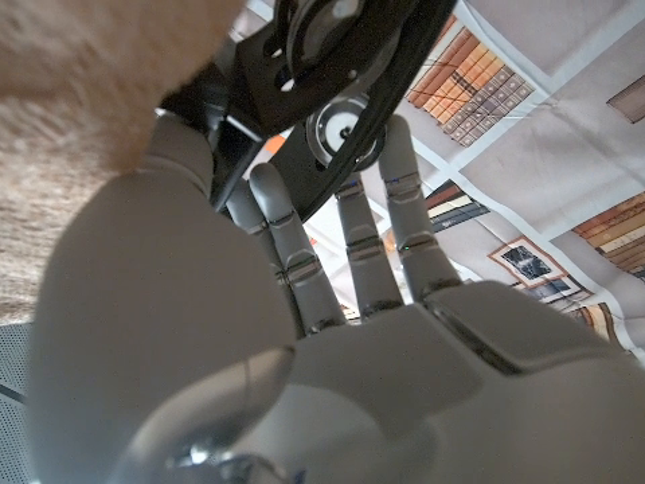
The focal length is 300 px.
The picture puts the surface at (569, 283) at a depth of 65.0 cm.
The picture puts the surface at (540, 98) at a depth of 46.7 cm.
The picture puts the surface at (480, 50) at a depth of 44.6 cm.
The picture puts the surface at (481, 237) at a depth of 63.2 cm.
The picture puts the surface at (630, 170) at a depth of 50.1 cm.
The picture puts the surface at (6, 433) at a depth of 84.4 cm.
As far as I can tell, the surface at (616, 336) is 67.9 cm from the camera.
